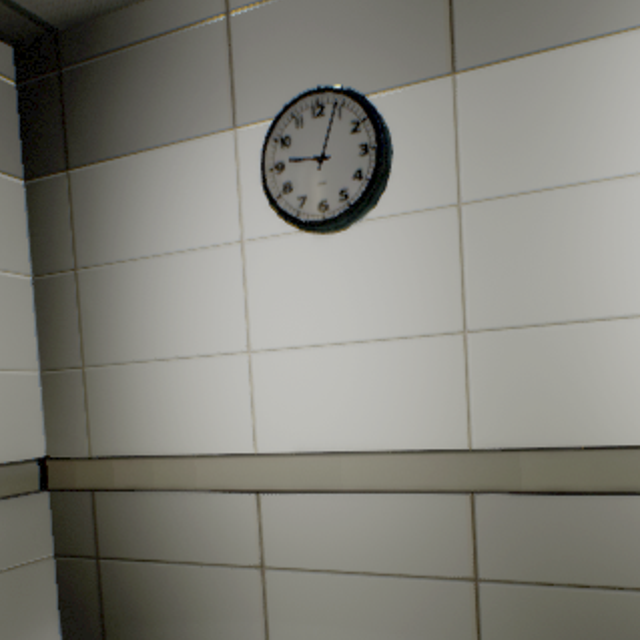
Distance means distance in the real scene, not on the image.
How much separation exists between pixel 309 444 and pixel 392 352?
21.8 inches

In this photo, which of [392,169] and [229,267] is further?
[229,267]

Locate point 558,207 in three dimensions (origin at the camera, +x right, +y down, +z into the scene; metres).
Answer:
(0.90, -0.40, 2.46)

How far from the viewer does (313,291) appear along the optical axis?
2.87 m

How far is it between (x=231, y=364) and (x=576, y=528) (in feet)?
5.45

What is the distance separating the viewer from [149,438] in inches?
125

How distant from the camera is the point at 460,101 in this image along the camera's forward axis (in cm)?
267

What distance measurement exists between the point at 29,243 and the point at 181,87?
118 centimetres

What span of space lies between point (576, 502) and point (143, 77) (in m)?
2.76

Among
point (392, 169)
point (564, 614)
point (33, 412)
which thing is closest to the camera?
point (564, 614)

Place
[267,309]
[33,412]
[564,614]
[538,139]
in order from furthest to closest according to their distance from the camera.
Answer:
[33,412] → [267,309] → [538,139] → [564,614]

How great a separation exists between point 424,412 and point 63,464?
196 centimetres

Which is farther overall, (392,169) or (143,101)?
(143,101)

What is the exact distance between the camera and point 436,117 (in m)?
2.71

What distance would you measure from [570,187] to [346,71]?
1.07m

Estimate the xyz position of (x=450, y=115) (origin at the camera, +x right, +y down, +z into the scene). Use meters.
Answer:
(0.52, -0.77, 2.68)

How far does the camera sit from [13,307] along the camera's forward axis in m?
3.45

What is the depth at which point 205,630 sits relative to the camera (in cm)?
295

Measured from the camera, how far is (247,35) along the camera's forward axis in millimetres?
3126

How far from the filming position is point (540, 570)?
233 centimetres

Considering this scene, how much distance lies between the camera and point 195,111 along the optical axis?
127 inches

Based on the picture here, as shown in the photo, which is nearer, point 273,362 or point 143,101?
point 273,362

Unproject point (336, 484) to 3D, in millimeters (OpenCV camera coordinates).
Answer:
(72, 719, 2677)
